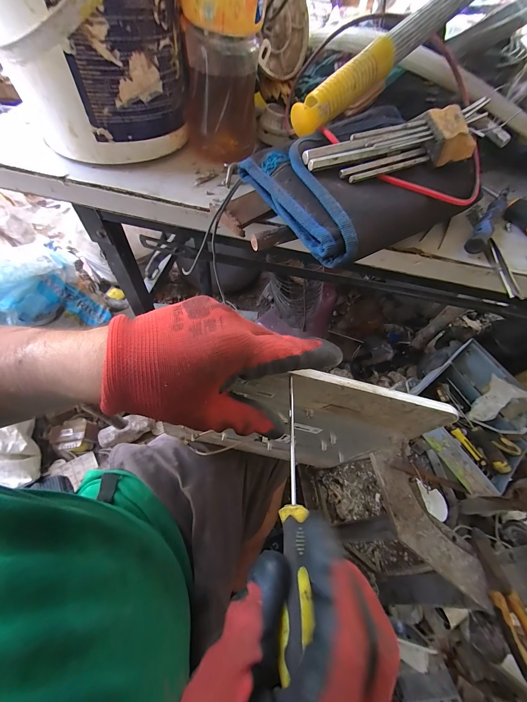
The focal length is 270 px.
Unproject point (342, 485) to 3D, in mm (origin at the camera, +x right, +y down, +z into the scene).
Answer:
(245, 416, 826)

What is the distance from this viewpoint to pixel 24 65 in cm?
23.5

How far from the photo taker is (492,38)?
29.3cm

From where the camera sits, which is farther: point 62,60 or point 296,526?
point 62,60

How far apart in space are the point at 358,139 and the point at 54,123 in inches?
11.95

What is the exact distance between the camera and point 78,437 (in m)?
0.779

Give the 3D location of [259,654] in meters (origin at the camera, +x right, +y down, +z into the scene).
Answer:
(-0.002, 0.145, 0.127)

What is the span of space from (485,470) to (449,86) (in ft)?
1.952

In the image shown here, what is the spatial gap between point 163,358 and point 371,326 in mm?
1114

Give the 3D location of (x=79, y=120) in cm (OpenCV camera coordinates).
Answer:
(-18.3, -22.9, 26.5)

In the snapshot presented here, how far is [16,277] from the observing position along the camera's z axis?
619mm

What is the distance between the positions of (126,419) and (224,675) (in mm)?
792

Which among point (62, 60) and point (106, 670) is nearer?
point (106, 670)

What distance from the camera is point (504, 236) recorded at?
0.310 meters

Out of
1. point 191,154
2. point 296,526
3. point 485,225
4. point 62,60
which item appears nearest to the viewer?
point 296,526

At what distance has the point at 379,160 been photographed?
0.240 metres

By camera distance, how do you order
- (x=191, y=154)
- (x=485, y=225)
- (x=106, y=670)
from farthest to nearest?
(x=191, y=154) → (x=485, y=225) → (x=106, y=670)

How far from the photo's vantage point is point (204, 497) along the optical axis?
40.0 centimetres

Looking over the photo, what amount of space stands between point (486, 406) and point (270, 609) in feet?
1.878

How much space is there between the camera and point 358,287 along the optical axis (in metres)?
1.232

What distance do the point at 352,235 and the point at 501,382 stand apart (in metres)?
0.527

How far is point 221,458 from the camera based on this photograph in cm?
44.6

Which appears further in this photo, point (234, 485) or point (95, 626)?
point (234, 485)
